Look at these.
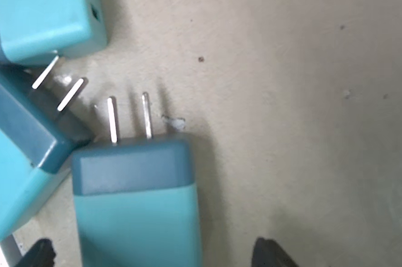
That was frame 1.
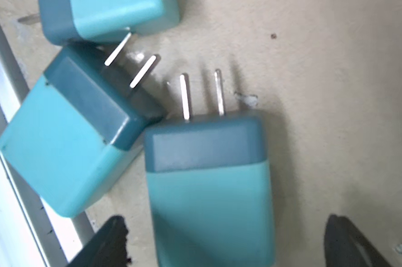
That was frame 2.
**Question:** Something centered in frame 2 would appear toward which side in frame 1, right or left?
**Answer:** left

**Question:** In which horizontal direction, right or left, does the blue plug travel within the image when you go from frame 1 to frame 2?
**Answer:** right

